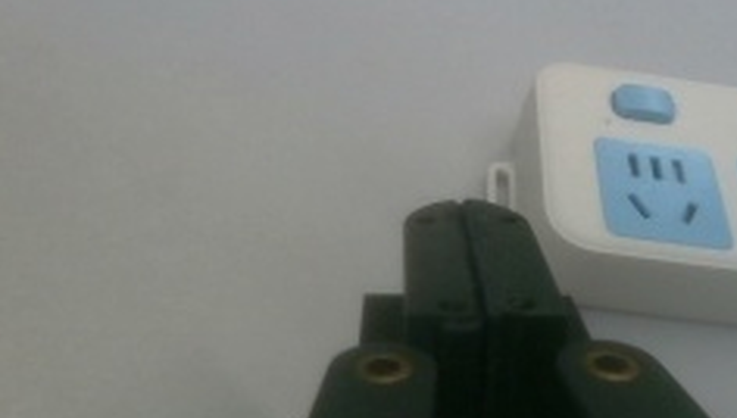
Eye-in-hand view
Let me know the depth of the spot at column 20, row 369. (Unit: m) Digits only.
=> 0.163
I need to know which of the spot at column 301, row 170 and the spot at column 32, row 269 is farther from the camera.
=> spot at column 301, row 170
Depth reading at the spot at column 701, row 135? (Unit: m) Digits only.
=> 0.191
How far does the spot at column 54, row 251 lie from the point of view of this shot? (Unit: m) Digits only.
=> 0.182
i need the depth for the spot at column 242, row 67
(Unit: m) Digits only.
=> 0.230
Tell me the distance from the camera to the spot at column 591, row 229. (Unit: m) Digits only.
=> 0.167
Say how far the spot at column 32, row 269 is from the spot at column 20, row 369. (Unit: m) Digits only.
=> 0.028
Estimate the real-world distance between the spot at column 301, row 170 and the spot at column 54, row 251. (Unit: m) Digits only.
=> 0.071
